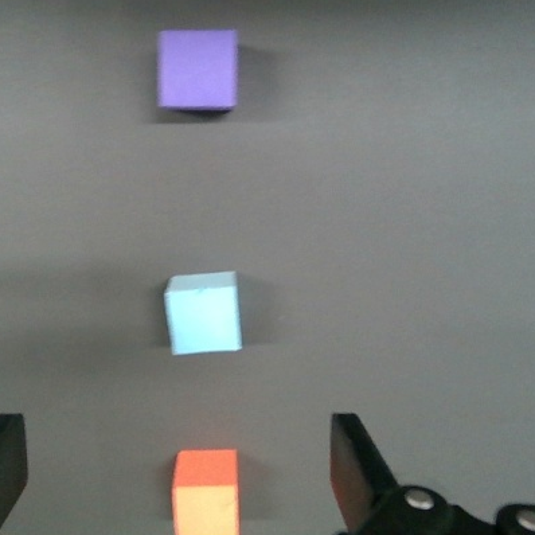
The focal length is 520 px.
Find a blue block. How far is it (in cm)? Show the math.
Position in the image: (204, 312)
Edges: (166, 316), (239, 310)
Span in pixels = sqrt((239 - 166)^2 + (316 - 310)^2) = 73 px
Real span: about 6.6 cm
Distance from the camera = focal length * real span / span in pixels = 520 * 6.6 / 73 = 47.0 cm
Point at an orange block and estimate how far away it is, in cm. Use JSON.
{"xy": [207, 496], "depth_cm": 50.1}
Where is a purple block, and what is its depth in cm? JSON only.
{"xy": [199, 69], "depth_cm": 42.3}
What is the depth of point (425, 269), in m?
0.51
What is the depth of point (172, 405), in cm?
55.0
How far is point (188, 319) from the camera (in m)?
0.46
